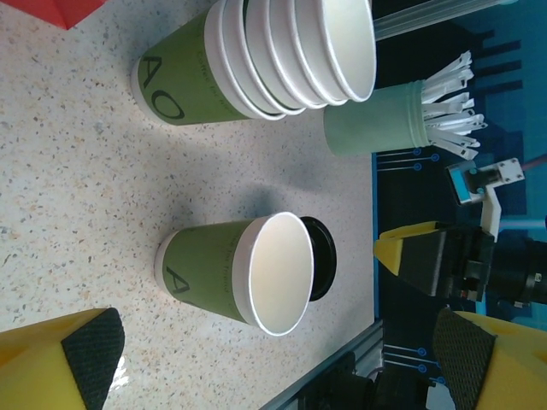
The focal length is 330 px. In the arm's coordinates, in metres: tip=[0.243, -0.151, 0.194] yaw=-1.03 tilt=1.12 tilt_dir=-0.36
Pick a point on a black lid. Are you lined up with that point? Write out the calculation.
Black lid: pixel (323, 247)
Where the gripper would land, going straight down: (9, 281)
Error right in the picture ≈ 0.275 m
Error up in the picture ≈ 0.019 m
Picture right, in the arm's axes = (cos(yaw), sin(yaw)) = (cos(-1.03), sin(-1.03)) = (0.515, -0.857)
Picture up, in the arm's axes = (-sin(yaw), cos(yaw)) = (0.857, 0.515)
Move = error right · picture right + error up · picture up = 0.275 · (0.515, -0.857) + 0.019 · (0.857, 0.515) = (0.158, -0.226) m
Target = tip + move = (0.243, -0.151) + (0.158, -0.226) = (0.401, -0.377) m
Length of the move = √(0.158² + (-0.226)²) = 0.276 m
Lined up (within 0.02 m)? 0.276 ≥ 0.02, so no
